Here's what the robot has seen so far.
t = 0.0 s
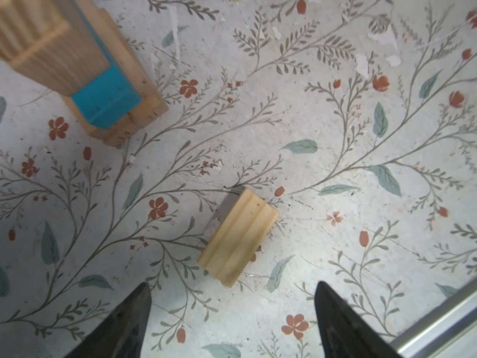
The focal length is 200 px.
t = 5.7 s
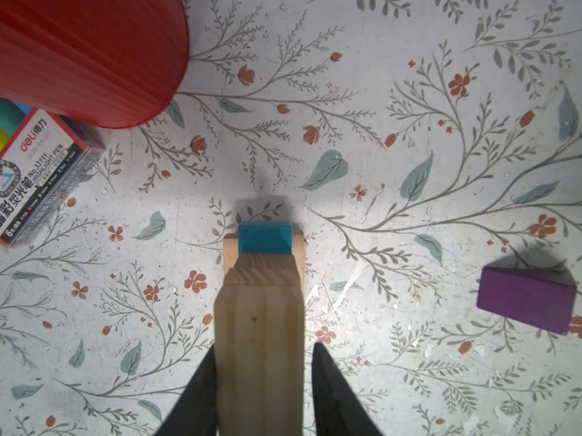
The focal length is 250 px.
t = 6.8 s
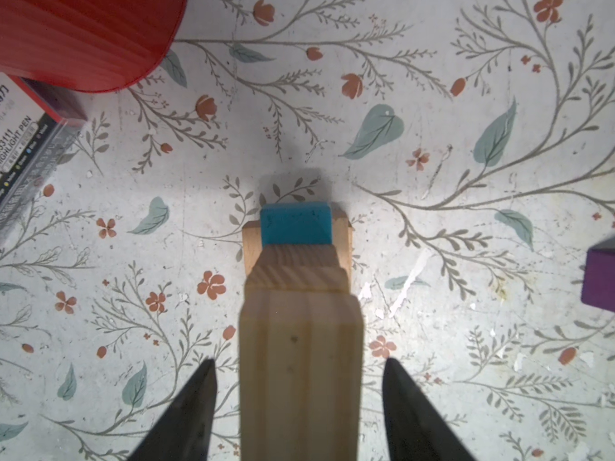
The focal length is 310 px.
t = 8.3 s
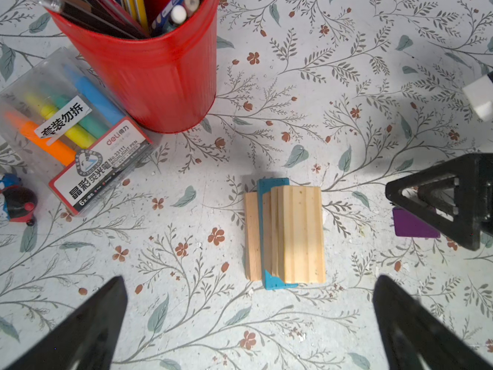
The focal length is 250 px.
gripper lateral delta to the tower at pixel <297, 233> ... Right 35 millimeters
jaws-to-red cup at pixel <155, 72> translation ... Left 58 millimeters; up 57 millimeters; forward 101 millimeters
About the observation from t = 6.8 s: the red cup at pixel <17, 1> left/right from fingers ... Left 80 millimeters
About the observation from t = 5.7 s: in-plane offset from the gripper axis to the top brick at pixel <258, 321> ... Left 2 millimeters; up 26 millimeters
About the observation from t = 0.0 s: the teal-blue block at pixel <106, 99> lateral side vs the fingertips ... Left
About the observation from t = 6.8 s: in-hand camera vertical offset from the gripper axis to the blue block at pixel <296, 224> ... Up 25 millimeters
